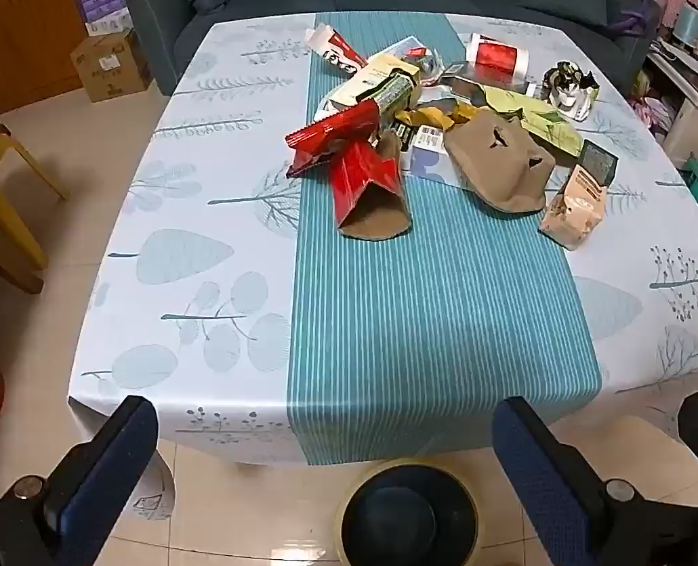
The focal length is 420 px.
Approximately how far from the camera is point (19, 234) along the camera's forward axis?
101.8cm

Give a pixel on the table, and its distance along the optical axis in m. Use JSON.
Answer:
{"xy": [213, 315], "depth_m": 0.297}

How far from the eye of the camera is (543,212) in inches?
13.90

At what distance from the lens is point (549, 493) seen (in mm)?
75

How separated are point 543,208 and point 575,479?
1.092 feet

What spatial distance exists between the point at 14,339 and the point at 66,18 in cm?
162.7

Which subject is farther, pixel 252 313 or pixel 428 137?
pixel 428 137

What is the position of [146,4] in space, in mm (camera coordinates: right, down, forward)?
(-665, -949, 1054)

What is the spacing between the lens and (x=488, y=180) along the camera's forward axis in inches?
12.57

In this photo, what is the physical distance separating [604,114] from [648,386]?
37.7 centimetres

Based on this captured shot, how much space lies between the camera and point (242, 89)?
18.58 inches

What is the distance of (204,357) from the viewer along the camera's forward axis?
0.913ft

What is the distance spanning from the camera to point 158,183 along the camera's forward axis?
0.377m

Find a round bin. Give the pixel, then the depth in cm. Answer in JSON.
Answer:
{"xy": [406, 531], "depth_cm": 75.7}

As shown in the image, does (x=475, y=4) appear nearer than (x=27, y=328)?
No

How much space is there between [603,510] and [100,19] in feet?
7.504

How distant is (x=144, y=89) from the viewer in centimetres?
169.1

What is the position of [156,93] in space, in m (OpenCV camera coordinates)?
(-0.890, -0.896, 1.665)

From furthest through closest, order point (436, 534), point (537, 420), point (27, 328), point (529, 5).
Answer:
1. point (529, 5)
2. point (27, 328)
3. point (436, 534)
4. point (537, 420)
